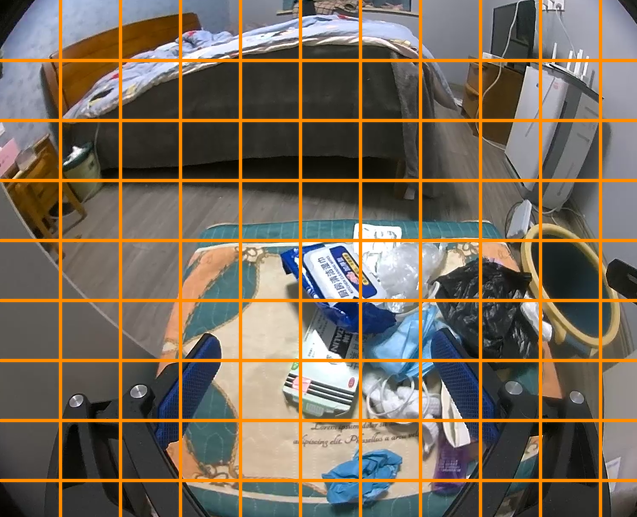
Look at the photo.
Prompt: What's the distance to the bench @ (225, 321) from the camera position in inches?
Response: ~12.3 in

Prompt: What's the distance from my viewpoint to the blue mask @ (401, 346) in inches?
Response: ~9.7 in

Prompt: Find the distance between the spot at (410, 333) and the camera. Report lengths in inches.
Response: ~10.0 in

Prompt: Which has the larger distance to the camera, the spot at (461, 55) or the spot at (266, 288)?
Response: The spot at (461, 55)

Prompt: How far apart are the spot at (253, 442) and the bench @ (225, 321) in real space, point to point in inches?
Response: ~6.1 in

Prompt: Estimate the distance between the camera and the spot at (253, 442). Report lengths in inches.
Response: ~8.4 in

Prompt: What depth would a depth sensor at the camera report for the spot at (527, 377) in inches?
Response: ~8.6 in

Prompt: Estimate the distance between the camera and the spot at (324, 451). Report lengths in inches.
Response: ~8.2 in

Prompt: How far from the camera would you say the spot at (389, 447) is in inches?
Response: ~8.1 in

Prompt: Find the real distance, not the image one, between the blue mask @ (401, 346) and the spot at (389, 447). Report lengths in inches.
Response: ~4.3 in

